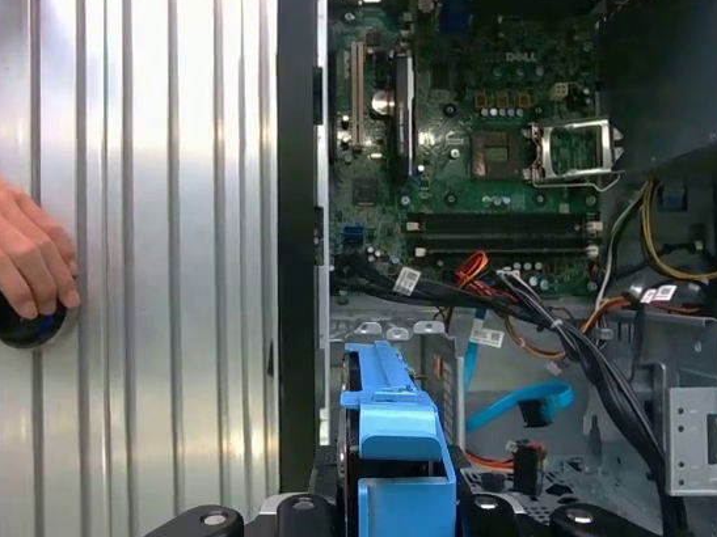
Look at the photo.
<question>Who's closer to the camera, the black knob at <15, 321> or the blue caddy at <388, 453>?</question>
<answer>the blue caddy</answer>
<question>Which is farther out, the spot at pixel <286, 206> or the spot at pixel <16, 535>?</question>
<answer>the spot at pixel <16, 535></answer>
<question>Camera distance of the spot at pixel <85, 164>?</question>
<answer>0.446 meters</answer>
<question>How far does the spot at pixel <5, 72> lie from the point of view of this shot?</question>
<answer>0.447 meters</answer>
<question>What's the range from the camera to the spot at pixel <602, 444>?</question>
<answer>0.440 meters</answer>
